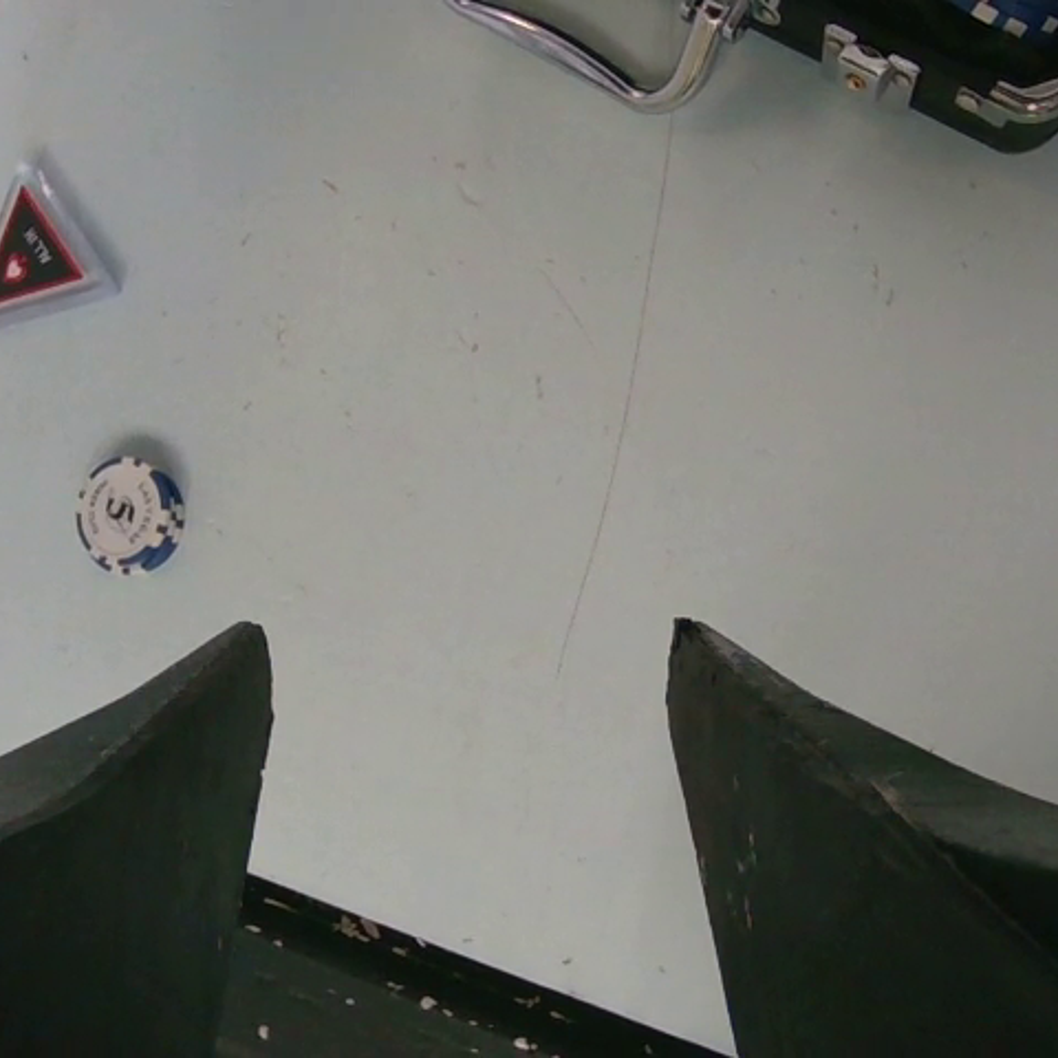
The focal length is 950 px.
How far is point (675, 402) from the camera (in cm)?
29.5
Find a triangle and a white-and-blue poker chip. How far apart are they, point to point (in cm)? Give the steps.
Triangle: pixel (31, 265), depth ~ 37.0 cm
White-and-blue poker chip: pixel (128, 516), depth ~ 34.5 cm
Offset in the image plane ~ 11.0 cm
Depth offset = 37.0 - 34.5 = 2.5 cm
Straight-line distance = sqrt(offset in the image plane**2 + depth offset**2) = sqrt(11.0**2 + 2.5**2) = 11.3 cm
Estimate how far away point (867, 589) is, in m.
0.273
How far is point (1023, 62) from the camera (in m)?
0.239
